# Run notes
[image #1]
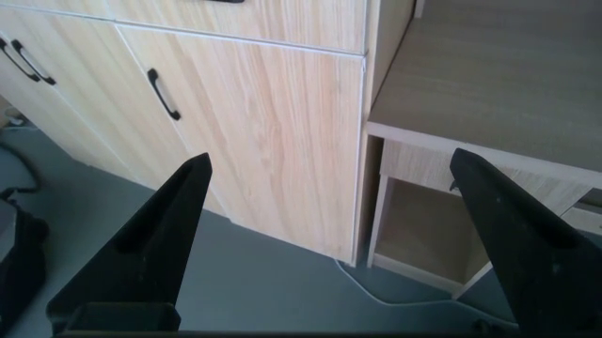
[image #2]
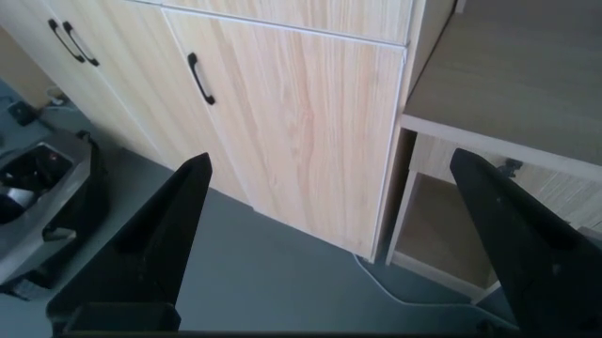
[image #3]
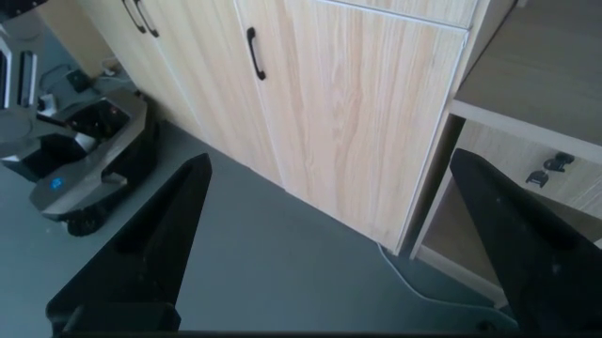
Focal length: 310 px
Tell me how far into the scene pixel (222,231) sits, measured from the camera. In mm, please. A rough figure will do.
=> 1158
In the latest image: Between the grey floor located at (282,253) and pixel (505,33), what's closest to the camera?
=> pixel (505,33)
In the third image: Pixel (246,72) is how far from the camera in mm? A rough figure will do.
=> 752
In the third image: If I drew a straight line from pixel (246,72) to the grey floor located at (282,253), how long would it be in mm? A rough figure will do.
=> 631
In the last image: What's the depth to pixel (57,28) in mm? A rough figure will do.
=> 1534
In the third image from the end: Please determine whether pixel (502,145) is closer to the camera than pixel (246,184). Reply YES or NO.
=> YES
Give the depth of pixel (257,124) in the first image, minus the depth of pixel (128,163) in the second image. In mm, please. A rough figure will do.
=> -786
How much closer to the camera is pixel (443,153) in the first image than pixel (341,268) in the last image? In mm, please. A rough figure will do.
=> 567
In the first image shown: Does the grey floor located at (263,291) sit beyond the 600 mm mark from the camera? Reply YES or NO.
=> YES
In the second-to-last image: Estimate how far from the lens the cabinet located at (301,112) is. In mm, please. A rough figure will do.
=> 583
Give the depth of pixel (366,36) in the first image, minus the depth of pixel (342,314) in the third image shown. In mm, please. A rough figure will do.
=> -579
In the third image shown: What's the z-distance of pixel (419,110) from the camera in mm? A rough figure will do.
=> 539
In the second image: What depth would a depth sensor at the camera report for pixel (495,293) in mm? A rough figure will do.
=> 957
